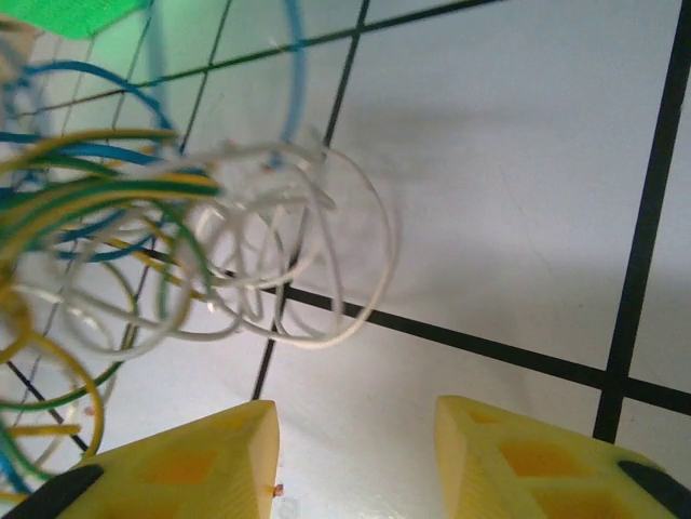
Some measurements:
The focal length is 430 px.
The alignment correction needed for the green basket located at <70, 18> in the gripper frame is 20.9 cm to the left and 9.5 cm up.
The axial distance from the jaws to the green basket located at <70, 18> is 29.6 cm.
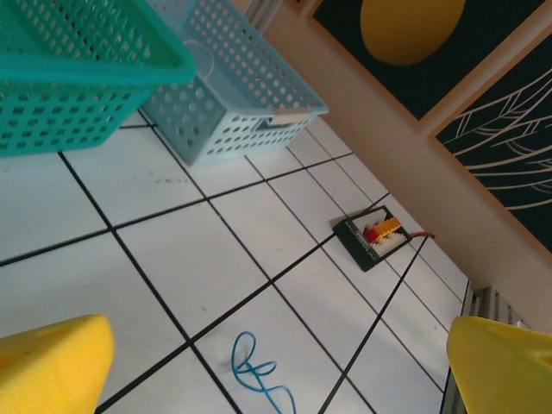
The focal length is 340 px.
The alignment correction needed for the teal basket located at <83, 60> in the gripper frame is 10.4 cm to the left and 6.3 cm up.
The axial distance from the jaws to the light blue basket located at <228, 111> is 22.6 cm.
